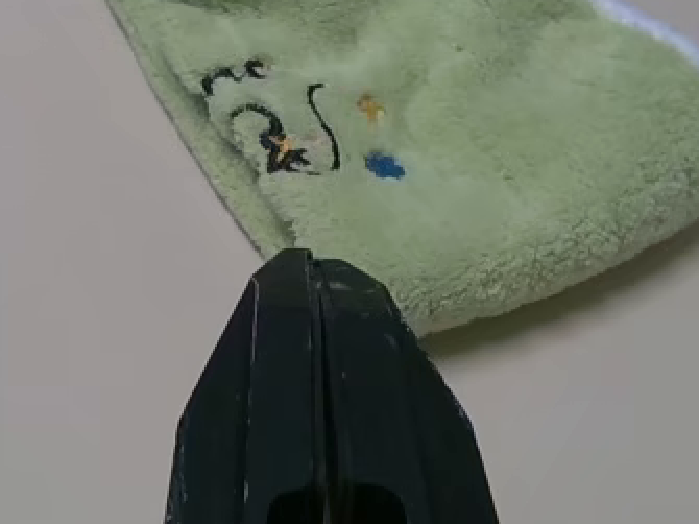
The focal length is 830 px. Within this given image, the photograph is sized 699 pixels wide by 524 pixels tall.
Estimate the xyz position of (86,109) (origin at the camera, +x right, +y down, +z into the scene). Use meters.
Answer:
(-0.073, -0.042, 0.219)

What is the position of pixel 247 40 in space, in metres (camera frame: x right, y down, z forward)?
(-0.028, -0.061, 0.222)

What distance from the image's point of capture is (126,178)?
0.675ft

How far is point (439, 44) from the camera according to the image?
22.6 centimetres

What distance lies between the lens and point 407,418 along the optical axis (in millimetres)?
89

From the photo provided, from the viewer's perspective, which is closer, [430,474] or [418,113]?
[430,474]

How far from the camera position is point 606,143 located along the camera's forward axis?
210 mm

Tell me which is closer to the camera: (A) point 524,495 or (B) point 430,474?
(B) point 430,474

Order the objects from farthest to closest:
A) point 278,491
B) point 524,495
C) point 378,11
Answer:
point 378,11 → point 524,495 → point 278,491

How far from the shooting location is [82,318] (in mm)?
177

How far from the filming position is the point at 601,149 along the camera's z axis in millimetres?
210

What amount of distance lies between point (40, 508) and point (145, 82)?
5.02 inches

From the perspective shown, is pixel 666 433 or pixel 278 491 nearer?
pixel 278 491

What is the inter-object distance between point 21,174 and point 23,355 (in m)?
0.055

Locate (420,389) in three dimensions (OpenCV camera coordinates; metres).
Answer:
(0.008, 0.014, 0.094)

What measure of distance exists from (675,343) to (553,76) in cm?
7.4

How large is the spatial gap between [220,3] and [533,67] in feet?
0.287

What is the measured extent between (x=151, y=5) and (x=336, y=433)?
181 millimetres

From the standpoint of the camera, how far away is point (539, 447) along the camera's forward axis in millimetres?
179

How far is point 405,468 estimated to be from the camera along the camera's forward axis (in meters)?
0.082

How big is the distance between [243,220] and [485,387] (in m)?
0.067

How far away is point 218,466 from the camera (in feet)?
0.272

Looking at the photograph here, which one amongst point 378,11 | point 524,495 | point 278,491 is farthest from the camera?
point 378,11
